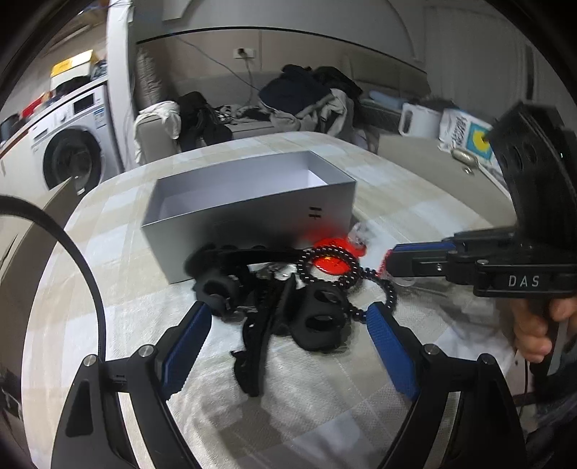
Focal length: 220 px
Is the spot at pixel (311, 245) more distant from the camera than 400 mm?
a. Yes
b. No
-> b
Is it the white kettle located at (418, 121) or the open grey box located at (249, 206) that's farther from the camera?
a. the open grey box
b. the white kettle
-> b
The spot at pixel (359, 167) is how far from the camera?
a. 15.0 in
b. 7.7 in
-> a
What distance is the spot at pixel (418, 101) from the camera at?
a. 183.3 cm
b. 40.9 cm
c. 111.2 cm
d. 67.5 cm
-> a
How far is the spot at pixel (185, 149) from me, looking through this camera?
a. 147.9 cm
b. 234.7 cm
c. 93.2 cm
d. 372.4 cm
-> c
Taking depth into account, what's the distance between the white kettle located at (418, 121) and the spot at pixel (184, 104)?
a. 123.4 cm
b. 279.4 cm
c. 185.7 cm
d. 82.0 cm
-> a
